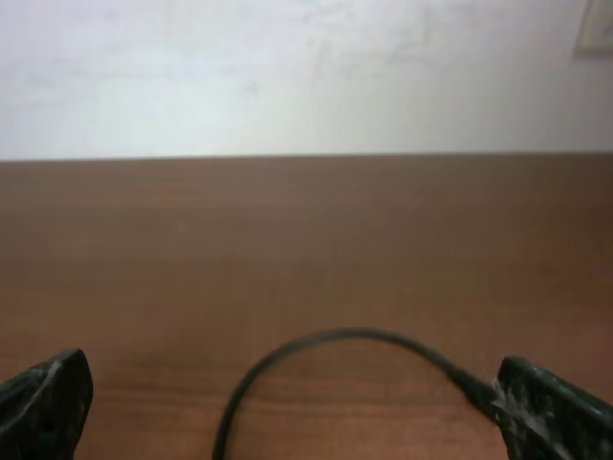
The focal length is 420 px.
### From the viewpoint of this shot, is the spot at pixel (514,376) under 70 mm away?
No

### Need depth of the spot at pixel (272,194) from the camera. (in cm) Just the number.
51.9

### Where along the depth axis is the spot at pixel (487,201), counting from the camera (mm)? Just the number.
490

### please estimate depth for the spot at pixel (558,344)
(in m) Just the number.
0.307

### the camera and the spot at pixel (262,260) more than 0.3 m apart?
Yes

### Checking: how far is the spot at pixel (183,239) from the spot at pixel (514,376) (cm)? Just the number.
39.2

